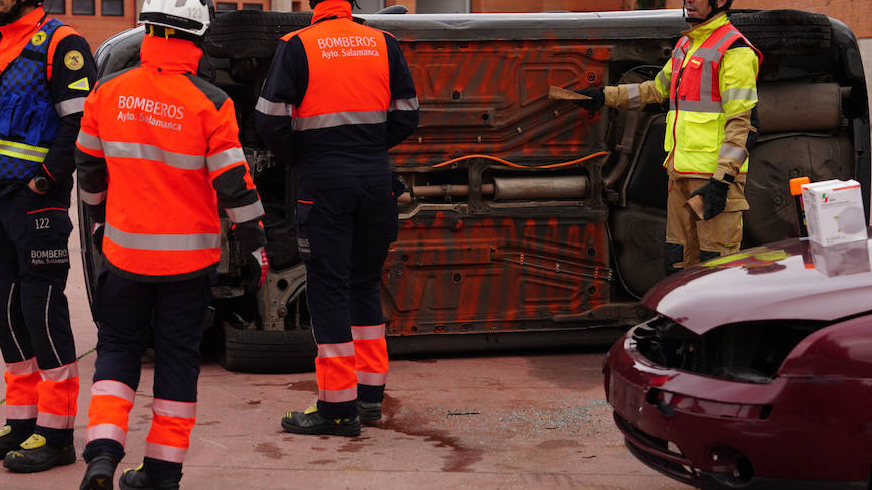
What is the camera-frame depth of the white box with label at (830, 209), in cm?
489.1
